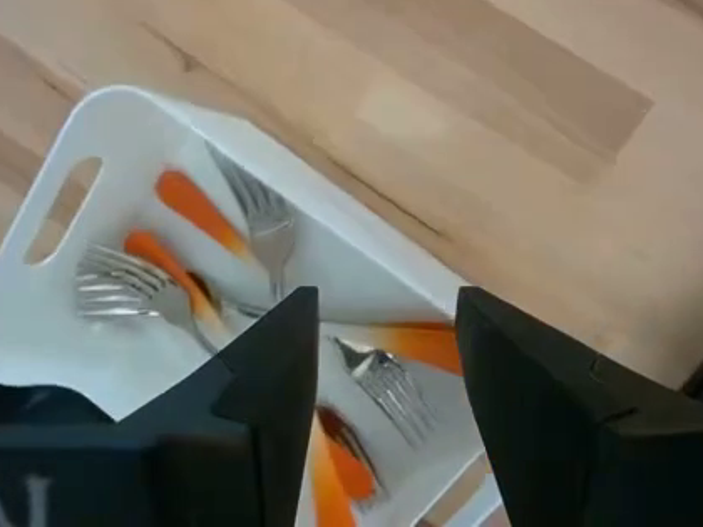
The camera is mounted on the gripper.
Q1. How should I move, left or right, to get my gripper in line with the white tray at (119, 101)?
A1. Left.

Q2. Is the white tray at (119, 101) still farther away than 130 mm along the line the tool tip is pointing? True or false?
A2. False.

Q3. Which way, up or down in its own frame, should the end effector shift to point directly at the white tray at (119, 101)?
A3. Up.

